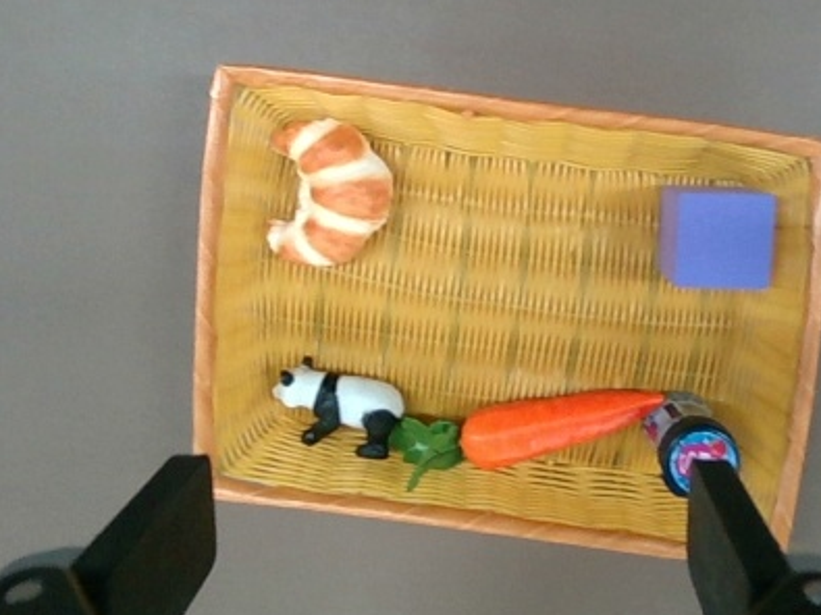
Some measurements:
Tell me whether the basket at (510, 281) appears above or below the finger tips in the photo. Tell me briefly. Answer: The basket at (510, 281) appears above the finger tips in the photo.
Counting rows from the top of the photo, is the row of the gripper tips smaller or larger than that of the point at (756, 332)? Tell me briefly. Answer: The row number is larger for the gripper tips.
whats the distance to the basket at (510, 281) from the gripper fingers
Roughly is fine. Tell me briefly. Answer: That's about 409 millimeters.
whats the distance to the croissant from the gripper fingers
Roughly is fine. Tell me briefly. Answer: That's about 374 millimeters.
